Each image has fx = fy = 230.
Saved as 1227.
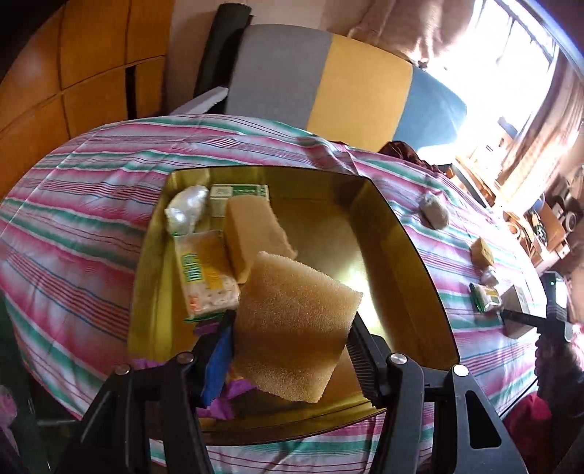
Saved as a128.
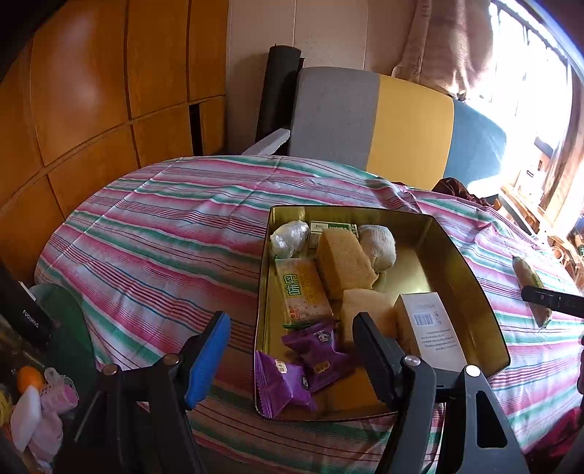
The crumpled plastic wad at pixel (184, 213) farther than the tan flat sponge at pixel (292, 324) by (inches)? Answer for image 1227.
4.9 in
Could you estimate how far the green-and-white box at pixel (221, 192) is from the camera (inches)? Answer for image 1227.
10.0 in
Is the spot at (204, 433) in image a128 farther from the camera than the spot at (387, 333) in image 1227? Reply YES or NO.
NO
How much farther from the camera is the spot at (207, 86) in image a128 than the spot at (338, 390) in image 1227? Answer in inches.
28.4 in
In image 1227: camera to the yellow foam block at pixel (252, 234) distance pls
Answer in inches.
7.9 in
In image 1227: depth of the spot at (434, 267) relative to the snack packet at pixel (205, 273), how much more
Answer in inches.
4.2 in
